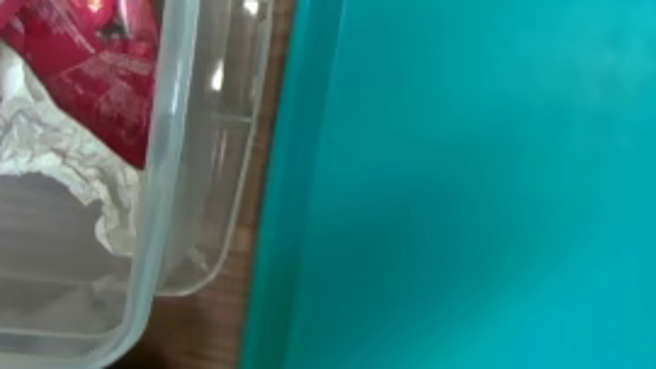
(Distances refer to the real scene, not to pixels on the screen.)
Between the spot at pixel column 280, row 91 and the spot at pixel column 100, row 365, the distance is 12 cm.
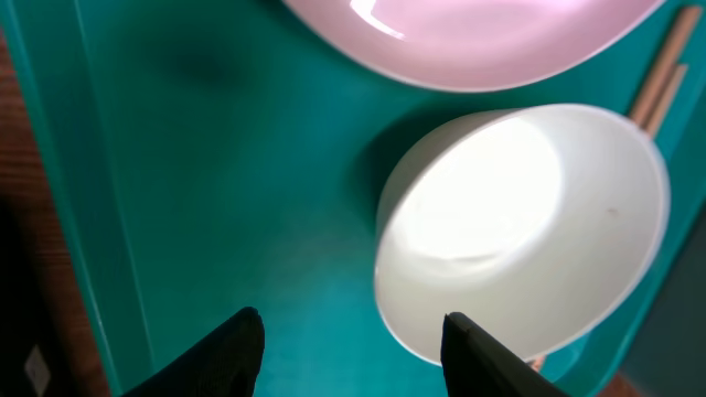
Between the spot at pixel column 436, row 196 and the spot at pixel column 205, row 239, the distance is 11 cm.
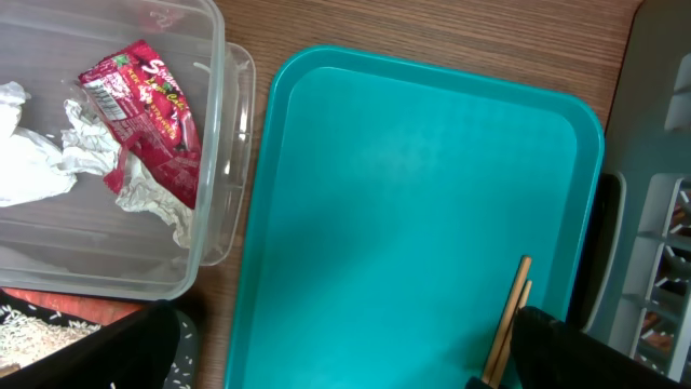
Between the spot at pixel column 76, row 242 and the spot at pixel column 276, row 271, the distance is 17 cm.
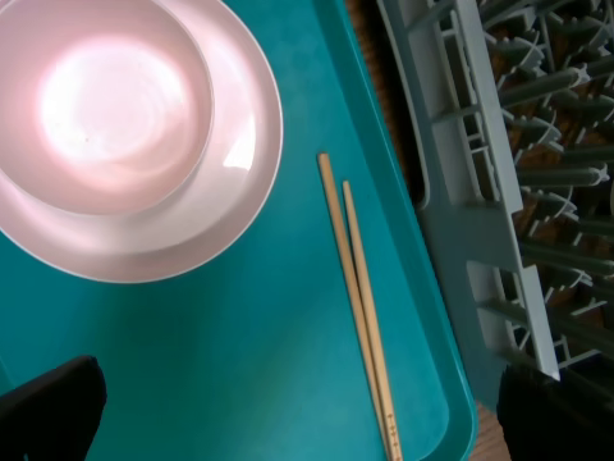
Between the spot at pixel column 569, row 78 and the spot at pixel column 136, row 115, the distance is 24 cm.
